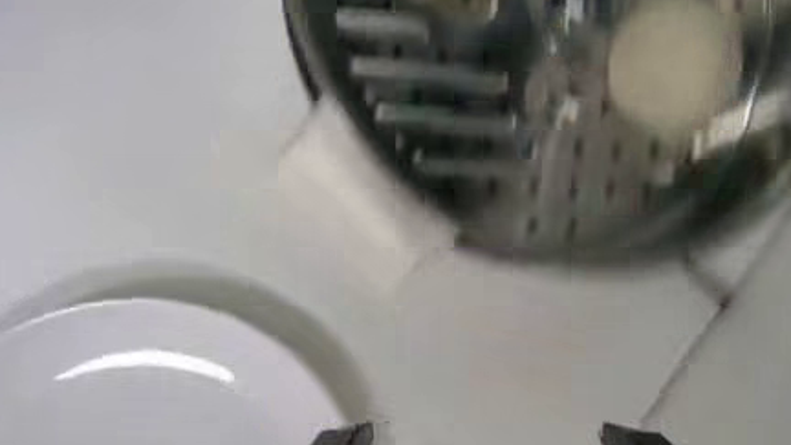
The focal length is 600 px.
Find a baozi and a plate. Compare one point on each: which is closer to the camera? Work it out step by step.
Baozi: pixel (671, 55), depth ≈ 31.3 cm
Plate: pixel (107, 412), depth ≈ 43.4 cm
Compare the depths: 31.3 < 43.4
Closer to the camera: baozi
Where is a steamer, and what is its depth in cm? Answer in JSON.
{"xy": [601, 156], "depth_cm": 35.3}
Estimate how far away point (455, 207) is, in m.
0.34
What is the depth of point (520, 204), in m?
0.35
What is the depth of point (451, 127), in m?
0.33
